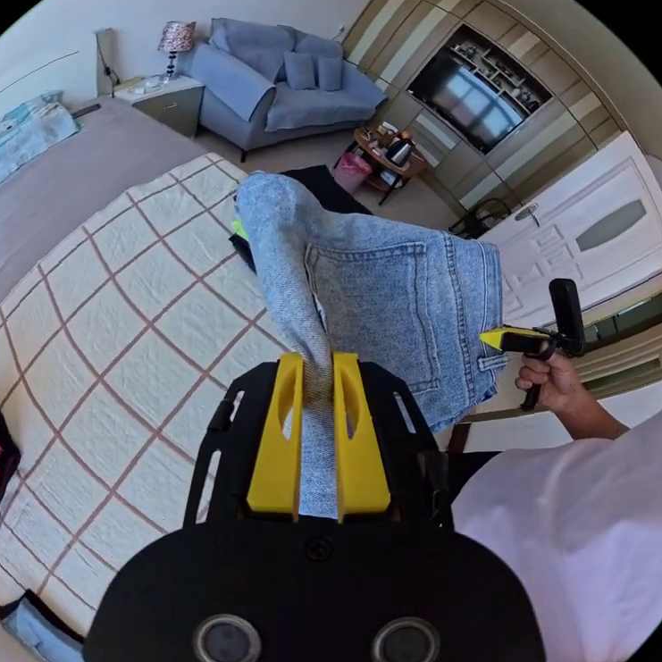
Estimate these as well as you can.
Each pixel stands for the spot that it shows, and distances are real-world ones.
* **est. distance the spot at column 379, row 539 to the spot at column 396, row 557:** 0.006 m
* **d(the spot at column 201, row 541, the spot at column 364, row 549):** 0.038 m
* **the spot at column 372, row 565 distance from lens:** 0.039 m
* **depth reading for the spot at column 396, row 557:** 0.040 m
